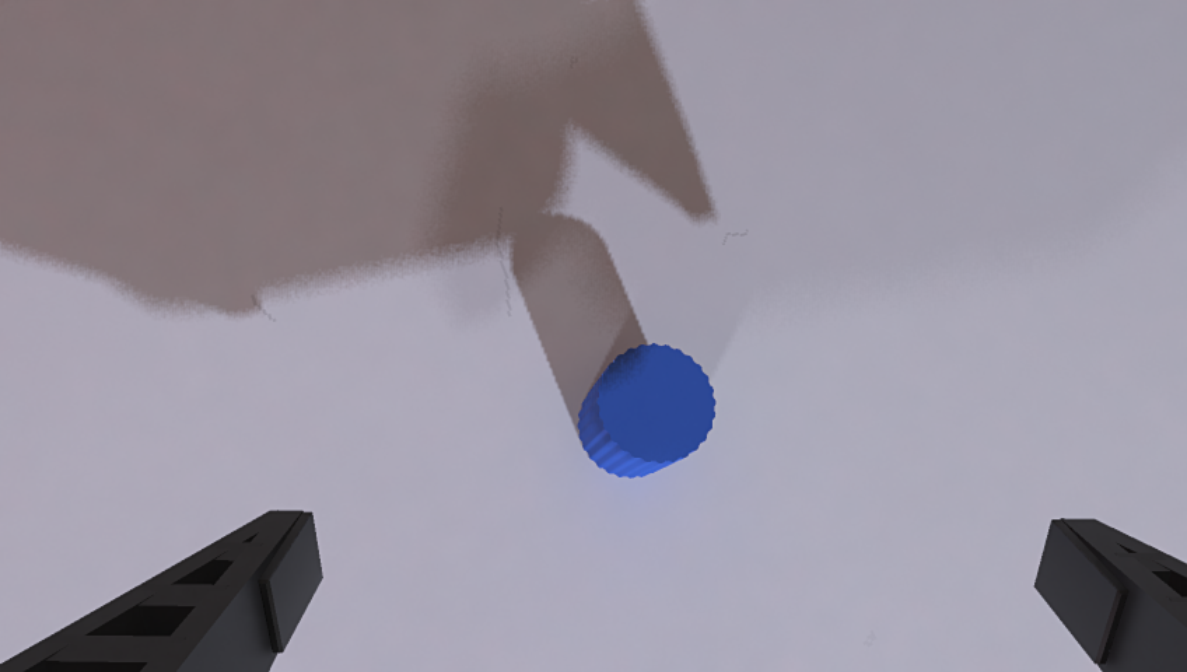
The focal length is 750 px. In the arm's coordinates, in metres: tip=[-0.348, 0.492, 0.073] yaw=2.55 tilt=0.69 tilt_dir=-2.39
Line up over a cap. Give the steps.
Cap: pixel (647, 412)
Going straight down, the gripper lands at: (613, 553)
Error right in the image: about 0.001 m
Error up in the image: about 0.024 m
Image right, in the arm's axes = (cos(yaw), sin(yaw)) = (cos(2.55), sin(2.55)) = (-0.830, 0.558)
Image up, in the arm's axes = (-sin(yaw), cos(yaw)) = (-0.558, -0.830)
Move = error right * image right + error up * image up = 0.001 * (-0.830, 0.558) + 0.024 * (-0.558, -0.830) = (-0.014, -0.019) m
New position = tip + move = (-0.348, 0.492) + (-0.014, -0.019) = (-0.362, 0.473) m
Length of the move = sqrt((-0.014)^2 + (-0.019)^2) = 0.024 m
Already lined up (within 0.02 m)? 0.024 >= 0.02, so no
